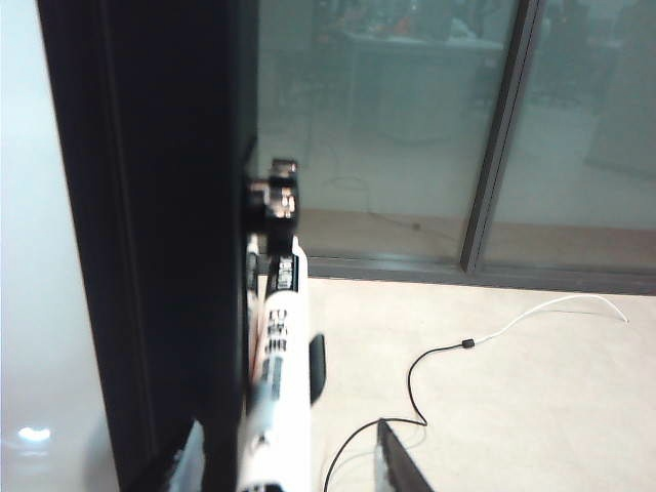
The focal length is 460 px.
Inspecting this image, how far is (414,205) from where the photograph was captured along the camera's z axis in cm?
172.9

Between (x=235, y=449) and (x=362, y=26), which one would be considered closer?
(x=235, y=449)

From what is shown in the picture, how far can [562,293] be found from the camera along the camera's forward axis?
5.998 ft

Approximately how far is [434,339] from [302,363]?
4.772 ft

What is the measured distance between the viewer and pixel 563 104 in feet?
5.043

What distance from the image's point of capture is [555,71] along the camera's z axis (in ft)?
4.872

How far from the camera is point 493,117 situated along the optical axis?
1570 mm

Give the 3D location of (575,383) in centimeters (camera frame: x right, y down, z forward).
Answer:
(71.0, 41.0, 137.7)

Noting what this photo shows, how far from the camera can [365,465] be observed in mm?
1074

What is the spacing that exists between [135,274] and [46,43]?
0.043m

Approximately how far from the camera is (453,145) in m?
1.618

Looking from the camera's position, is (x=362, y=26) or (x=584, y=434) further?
(x=362, y=26)

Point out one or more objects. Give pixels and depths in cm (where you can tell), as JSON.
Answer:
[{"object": "glass wall", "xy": [410, 134]}, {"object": "dark clip", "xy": [272, 200], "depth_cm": 9.7}, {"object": "marker pen", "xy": [279, 359], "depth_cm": 12.2}]

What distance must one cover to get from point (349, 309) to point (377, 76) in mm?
783

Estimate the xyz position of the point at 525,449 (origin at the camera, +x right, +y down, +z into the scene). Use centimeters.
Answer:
(47.0, 50.4, 115.0)

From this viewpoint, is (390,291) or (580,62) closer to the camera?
(580,62)

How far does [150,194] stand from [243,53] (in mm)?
29

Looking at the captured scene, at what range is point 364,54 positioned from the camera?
146.9 centimetres
